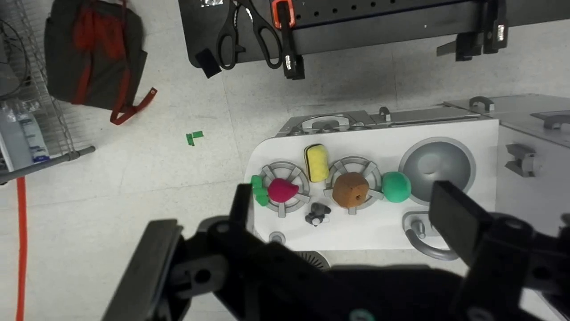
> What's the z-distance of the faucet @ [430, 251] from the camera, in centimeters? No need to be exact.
around 66 cm
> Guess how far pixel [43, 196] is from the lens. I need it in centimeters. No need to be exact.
around 150 cm
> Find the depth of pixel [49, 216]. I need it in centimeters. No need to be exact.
around 153 cm
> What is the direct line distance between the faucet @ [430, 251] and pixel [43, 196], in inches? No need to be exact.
around 64 in
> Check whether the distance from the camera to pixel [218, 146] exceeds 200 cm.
no
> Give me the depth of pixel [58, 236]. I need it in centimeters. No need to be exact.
around 156 cm
